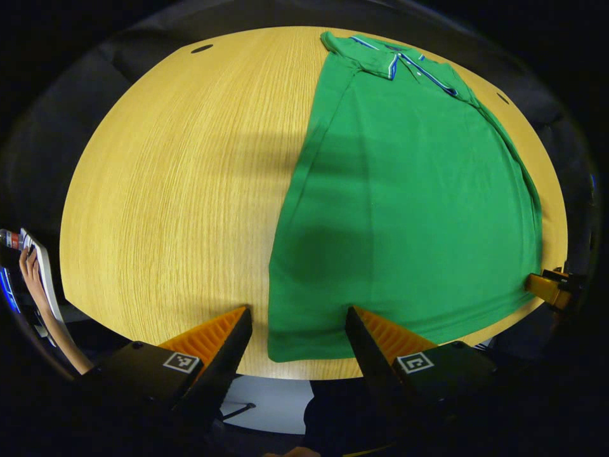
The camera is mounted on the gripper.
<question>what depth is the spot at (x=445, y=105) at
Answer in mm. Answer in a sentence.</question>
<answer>Along the camera's viewing axis, the spot at (x=445, y=105) is 172 millimetres out.</answer>
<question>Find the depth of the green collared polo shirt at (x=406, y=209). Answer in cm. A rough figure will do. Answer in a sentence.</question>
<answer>Seen from the camera, the green collared polo shirt at (x=406, y=209) lies at a depth of 15 centimetres.</answer>
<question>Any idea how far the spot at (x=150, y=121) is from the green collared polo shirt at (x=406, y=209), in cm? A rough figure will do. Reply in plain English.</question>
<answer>Straight-line distance, the spot at (x=150, y=121) to the green collared polo shirt at (x=406, y=209): 31 centimetres.</answer>
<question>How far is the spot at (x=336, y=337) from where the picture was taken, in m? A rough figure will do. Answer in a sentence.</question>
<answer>Looking through the camera, the spot at (x=336, y=337) is about 0.13 metres away.</answer>
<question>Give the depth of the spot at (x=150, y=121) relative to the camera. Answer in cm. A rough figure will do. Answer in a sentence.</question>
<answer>The camera is separated from the spot at (x=150, y=121) by 16 centimetres.</answer>
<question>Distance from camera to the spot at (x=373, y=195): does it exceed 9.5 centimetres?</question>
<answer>Yes.</answer>
